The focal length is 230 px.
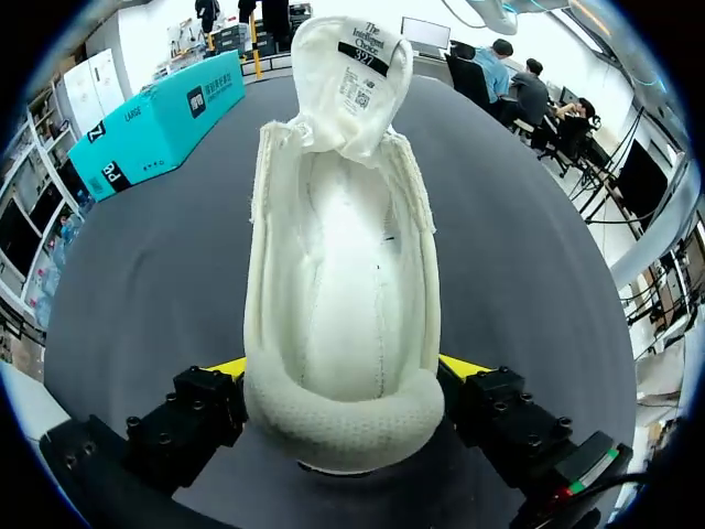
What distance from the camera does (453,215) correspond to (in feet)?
0.714

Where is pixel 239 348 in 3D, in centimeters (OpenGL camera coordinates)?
(-8.0, -5.7, -14.8)

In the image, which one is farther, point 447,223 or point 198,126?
point 198,126

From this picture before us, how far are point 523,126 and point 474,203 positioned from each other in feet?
8.854

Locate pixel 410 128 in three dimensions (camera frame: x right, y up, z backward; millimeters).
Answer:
(99, 232, -322)

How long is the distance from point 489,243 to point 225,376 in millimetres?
235

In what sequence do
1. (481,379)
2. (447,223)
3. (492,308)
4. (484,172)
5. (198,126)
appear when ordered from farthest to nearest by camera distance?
(198,126), (484,172), (447,223), (492,308), (481,379)

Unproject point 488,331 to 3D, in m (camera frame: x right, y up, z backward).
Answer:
(0.109, -0.048, -0.157)

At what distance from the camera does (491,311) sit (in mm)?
165

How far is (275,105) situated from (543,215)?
0.533 meters

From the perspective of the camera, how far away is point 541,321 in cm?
15.9

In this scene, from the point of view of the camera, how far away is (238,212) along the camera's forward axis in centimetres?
21.6

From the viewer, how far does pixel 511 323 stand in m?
0.159

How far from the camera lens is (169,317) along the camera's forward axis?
15.4cm

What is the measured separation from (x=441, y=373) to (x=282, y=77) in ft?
2.939

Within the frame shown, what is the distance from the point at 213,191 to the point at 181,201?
0.050m

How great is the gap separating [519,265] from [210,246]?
0.303 m

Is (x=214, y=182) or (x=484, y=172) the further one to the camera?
(x=484, y=172)

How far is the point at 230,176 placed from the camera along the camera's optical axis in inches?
9.79

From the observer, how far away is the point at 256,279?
83mm

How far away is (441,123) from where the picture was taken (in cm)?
34.7

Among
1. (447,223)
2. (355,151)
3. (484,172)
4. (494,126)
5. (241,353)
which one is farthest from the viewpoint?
(494,126)
